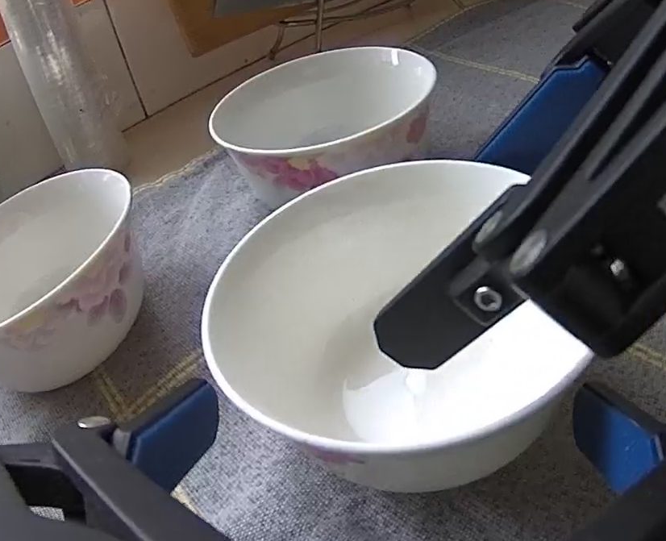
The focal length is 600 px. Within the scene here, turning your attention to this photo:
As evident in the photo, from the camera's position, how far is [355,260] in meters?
0.200

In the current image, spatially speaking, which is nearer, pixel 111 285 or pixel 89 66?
pixel 111 285

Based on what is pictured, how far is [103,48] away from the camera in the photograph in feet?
1.333

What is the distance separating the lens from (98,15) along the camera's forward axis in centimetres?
39.2

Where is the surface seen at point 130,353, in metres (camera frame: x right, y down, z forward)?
(-0.085, 0.035, 0.241)

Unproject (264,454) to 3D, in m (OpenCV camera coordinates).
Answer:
(-0.023, 0.059, 0.185)

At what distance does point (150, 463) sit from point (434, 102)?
0.295 m

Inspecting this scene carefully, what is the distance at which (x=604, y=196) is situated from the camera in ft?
0.219

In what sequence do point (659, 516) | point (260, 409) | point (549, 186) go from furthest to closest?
point (260, 409)
point (549, 186)
point (659, 516)

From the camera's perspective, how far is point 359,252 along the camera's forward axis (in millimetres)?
201

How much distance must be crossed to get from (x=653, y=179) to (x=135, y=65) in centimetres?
43.9

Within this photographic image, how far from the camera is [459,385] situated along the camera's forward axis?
0.180m

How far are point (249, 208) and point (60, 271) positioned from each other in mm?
100

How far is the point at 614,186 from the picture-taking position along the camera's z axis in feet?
0.215

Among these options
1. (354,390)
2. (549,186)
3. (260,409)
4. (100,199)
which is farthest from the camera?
(100,199)

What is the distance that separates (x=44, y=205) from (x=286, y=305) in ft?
0.512

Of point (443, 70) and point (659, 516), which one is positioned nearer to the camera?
point (659, 516)

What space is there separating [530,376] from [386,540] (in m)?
0.061

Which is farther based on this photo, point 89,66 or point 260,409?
point 89,66

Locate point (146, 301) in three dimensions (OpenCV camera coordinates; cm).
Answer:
(-8.5, 1.5, 26.3)

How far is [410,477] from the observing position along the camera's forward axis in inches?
5.17

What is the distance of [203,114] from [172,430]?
346mm

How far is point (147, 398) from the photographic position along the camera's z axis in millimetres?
219
